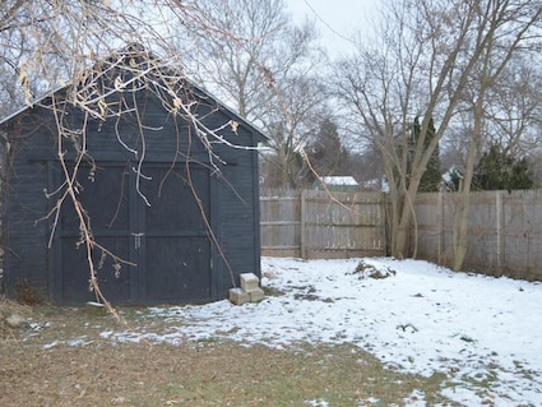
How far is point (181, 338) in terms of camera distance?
669 centimetres

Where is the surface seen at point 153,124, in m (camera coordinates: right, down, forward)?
(-1.82, -1.23, 9.00)

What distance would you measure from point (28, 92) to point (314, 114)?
21236 millimetres

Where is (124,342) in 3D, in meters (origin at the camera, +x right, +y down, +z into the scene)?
(-1.61, 1.52, 6.44)

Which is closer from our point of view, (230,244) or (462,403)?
(462,403)

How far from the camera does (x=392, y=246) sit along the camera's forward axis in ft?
49.5

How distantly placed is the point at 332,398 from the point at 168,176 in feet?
16.4

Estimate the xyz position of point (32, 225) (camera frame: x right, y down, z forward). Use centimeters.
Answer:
(-348, 32, 843)

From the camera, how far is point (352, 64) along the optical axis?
605 inches

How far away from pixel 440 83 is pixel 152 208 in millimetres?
7746

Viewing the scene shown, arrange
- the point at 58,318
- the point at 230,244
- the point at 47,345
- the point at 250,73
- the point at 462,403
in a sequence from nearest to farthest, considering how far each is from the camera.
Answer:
the point at 462,403 < the point at 47,345 < the point at 58,318 < the point at 230,244 < the point at 250,73

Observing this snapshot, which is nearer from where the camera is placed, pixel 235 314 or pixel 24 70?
pixel 24 70

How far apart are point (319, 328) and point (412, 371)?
1.82 metres

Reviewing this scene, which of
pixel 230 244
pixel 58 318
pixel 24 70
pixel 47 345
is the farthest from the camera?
pixel 230 244

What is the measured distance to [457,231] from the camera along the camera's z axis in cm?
1301

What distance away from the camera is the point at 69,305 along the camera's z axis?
8.53 m

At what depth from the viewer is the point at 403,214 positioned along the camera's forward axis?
1469 centimetres

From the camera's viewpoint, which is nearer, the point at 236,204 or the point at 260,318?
the point at 260,318

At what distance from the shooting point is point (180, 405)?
4541 mm

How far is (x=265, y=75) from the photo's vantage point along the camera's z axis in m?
3.29

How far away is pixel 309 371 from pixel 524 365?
6.78ft

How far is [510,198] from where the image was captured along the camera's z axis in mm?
11677

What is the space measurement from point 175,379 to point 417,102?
11905 millimetres
